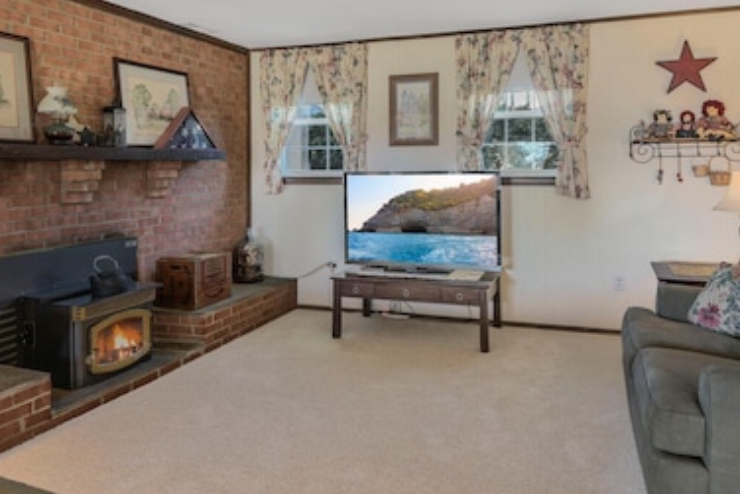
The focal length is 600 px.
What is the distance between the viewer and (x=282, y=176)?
18.5ft

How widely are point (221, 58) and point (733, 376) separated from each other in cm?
457

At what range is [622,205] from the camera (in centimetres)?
470

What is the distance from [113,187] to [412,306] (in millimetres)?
2683

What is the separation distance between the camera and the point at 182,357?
4099 mm

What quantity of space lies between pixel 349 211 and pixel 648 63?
8.49ft

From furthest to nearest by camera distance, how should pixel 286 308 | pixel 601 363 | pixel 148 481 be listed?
pixel 286 308
pixel 601 363
pixel 148 481

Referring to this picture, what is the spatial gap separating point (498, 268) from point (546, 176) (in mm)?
867

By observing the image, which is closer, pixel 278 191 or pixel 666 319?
pixel 666 319

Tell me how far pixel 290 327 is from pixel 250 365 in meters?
0.95

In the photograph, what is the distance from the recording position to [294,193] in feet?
18.5

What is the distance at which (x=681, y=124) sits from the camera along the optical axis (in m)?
4.47

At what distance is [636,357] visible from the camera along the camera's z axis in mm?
2897

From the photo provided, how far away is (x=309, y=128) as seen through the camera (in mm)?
5618

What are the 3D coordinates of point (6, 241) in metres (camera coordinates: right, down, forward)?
(-2.08, -0.04, 3.37)

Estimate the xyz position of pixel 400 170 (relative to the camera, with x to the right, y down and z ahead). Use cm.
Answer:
(26, -68, 514)

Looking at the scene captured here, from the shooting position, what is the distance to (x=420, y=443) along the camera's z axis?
2997 mm

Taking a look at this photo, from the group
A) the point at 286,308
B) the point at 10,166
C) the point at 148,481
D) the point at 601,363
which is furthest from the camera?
the point at 286,308

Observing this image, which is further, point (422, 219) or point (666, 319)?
point (422, 219)

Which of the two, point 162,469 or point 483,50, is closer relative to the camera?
point 162,469

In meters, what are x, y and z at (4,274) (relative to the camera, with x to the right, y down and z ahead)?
(-2.06, 0.15, 3.34)

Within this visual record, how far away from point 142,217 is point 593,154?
3.51 m

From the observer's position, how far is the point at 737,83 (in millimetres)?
4376
